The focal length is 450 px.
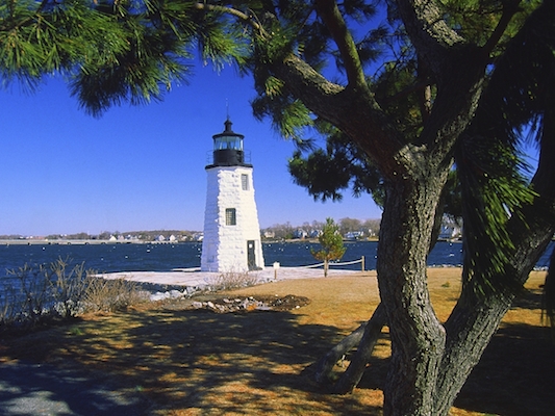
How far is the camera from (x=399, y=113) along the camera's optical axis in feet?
16.8

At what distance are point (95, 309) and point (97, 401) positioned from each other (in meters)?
5.44

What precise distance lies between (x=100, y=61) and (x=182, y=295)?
33.8 feet

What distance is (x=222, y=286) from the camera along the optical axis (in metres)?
14.1

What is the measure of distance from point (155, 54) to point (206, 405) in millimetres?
3062

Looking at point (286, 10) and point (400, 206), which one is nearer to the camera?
point (400, 206)

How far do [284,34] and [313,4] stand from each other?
0.25m

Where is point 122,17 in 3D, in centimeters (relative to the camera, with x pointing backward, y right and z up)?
(-278, -98, 120)

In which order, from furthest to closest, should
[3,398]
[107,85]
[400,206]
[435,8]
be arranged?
[3,398] > [107,85] > [435,8] > [400,206]

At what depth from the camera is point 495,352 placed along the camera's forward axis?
5992mm

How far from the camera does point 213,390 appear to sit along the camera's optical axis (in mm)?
4495

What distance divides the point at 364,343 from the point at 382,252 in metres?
2.27

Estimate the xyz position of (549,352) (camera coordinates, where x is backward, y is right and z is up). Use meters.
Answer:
(-5.81, 3.34, -1.78)

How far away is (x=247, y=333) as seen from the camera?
736cm

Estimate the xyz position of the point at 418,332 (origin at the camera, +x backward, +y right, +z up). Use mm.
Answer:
(-2493, 754, -672)

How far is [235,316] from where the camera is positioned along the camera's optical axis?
8.97 m

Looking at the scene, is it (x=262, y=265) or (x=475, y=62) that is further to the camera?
(x=262, y=265)

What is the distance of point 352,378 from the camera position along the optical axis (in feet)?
14.7

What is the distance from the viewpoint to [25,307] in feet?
25.8

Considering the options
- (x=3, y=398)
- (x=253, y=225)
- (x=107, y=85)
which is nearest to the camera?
(x=107, y=85)

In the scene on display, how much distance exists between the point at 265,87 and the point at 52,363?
4.27 meters

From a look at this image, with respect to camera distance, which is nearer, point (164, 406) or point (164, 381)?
point (164, 406)

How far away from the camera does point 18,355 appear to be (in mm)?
5827
